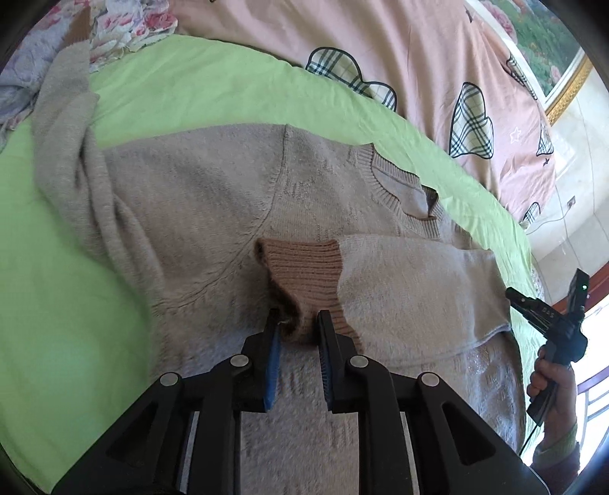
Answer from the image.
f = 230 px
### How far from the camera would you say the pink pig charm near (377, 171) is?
not in the image

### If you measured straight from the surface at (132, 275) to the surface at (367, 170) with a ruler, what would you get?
~25.2 centimetres

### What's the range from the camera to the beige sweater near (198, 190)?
~15.0 centimetres

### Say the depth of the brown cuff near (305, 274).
~13.6 centimetres

